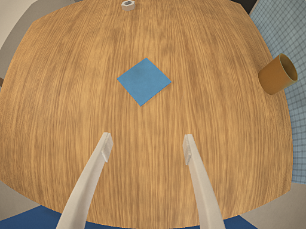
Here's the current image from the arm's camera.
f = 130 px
**Question:** Which one's further back, the nut at pixel column 128, row 7 or the mug at pixel column 276, row 75? Tell me briefly.
**Answer:** The nut.

**Question:** Tell me which of the tile at pixel column 143, row 81 and the spot at column 204, row 3 sits nearer to the lens. Tell me briefly.
**Answer:** The closer one is the tile at pixel column 143, row 81.

**Question:** Distance of the spot at column 104, row 63 from the lens? Tell me briefly.
**Answer:** Close to 0.274 m.

**Question:** quick q: the spot at column 27, row 102 farther from cam than the spot at column 45, row 22?
**Answer:** No

**Question:** I'm wondering how far the mug at pixel column 276, row 75 is from the nut at pixel column 128, row 7. Tell me briefly.
**Answer:** It comes to 0.438 m.

**Question:** distance from camera to the spot at column 74, row 111? Tell me briefly.
**Answer:** Around 0.249 m.

